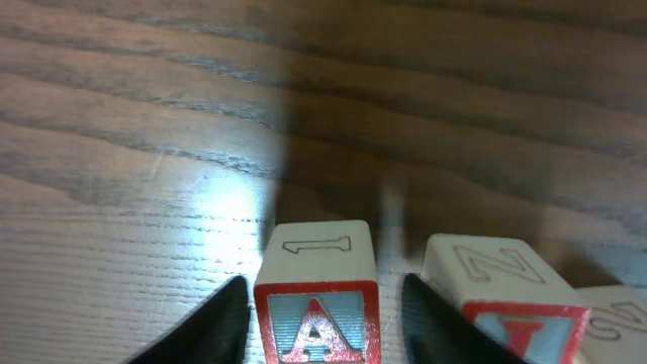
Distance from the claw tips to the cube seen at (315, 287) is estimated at 21 mm.
